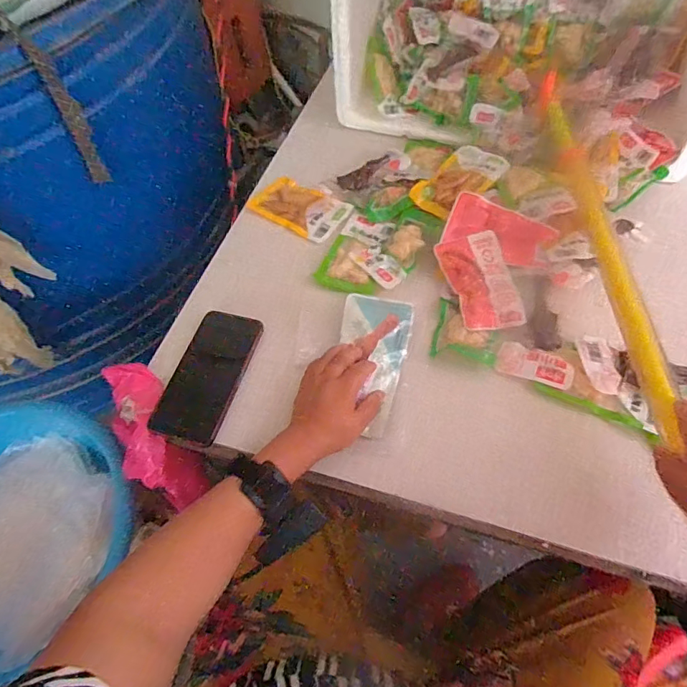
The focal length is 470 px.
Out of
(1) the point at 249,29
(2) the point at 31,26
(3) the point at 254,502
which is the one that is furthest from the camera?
(1) the point at 249,29

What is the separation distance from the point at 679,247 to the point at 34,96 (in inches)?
34.49

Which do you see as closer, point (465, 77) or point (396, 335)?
point (396, 335)

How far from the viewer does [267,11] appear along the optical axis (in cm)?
104.0

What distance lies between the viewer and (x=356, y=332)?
1.797ft

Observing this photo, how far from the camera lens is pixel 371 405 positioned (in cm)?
48.5

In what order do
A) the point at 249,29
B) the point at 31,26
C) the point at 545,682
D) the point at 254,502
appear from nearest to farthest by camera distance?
1. the point at 254,502
2. the point at 545,682
3. the point at 31,26
4. the point at 249,29

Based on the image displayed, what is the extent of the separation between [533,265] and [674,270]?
0.660ft

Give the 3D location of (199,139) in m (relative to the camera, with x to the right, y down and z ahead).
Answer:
(-0.273, -0.385, 0.884)

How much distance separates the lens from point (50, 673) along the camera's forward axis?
263 millimetres

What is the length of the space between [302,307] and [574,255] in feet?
1.124

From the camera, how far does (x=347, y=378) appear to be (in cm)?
47.9

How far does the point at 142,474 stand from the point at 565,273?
1.774 feet

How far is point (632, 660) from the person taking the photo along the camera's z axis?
1.519ft

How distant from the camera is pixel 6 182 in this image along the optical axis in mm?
621

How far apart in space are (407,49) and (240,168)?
47.9cm

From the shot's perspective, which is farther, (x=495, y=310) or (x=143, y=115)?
(x=143, y=115)

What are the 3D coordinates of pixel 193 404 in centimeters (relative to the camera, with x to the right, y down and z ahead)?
(-16.7, 6.8, 52.0)

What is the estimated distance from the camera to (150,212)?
83.5 centimetres

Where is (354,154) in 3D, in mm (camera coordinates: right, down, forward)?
(18, -308, 763)

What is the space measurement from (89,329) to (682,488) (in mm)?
882

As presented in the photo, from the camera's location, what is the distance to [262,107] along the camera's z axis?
113.3cm

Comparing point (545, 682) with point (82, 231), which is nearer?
point (545, 682)
